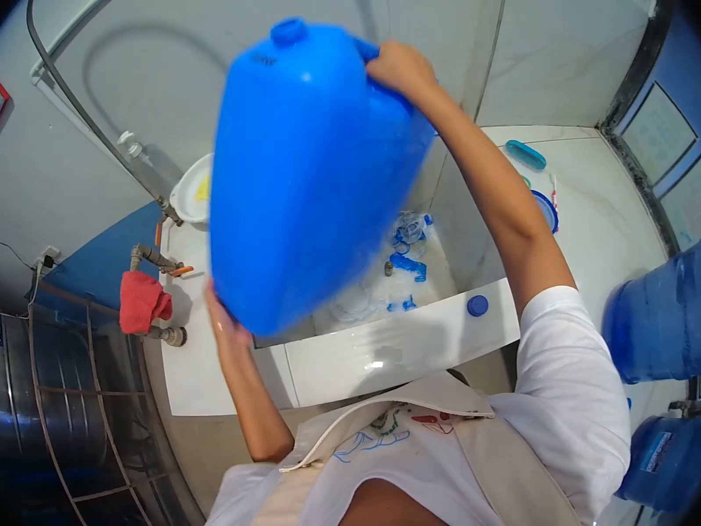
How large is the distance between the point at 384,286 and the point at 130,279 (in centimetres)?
74.7

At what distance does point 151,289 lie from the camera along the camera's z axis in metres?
0.407

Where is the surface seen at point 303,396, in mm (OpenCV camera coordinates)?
(-89, 249, 456)

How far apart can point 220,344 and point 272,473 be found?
211 mm

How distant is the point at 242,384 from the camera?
1.143 ft

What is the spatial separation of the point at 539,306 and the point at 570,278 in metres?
0.061

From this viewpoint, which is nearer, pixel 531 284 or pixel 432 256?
pixel 531 284

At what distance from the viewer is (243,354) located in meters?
0.368

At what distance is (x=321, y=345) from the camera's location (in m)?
0.480

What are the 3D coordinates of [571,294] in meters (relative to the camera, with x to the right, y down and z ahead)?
(0.183, 0.026, 0.168)

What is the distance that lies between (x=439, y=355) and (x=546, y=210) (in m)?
0.434

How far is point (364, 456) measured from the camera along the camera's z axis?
0.669 feet

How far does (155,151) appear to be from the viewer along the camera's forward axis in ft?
1.722

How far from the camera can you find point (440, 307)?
48.4 cm

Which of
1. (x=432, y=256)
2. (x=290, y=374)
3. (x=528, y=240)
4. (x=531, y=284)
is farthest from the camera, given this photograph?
(x=432, y=256)

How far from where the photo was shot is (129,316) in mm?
357

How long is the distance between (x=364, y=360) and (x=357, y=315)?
1.389 feet

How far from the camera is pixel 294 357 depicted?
48.2 centimetres

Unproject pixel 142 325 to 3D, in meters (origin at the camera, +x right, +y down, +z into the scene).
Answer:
(-0.370, 0.112, 0.366)

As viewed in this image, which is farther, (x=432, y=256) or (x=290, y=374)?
(x=432, y=256)

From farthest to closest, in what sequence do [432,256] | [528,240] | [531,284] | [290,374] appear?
[432,256] → [290,374] → [528,240] → [531,284]

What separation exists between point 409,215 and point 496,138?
437 millimetres
